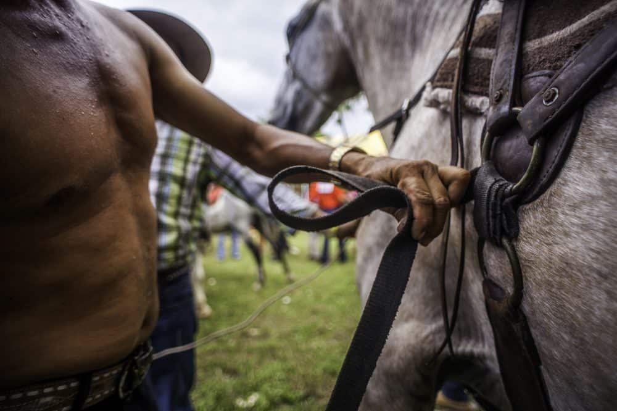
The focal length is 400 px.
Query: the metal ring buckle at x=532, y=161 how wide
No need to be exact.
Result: 9 cm
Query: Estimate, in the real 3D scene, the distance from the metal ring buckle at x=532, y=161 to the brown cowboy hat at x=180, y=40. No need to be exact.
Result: 110 cm
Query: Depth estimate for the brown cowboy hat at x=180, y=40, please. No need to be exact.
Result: 124 cm
